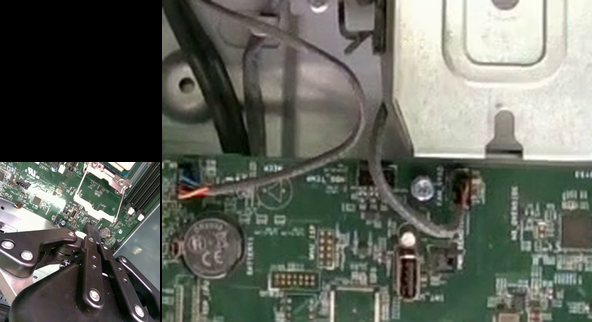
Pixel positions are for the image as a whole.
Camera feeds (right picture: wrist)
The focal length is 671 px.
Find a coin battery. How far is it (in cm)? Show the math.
Position in the image: (213, 245)
Opposite edges: (212, 216), (212, 278)
Size in pixels = 278 − 216 = 62 px
True size ≈ 2.1 cm
Distance from the camera = focal length × true size ÷ size in pixels = 671 × 2.1 ÷ 62 = 22.7 cm
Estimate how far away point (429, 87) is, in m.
0.14
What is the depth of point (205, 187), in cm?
21.0
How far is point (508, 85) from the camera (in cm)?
14.4
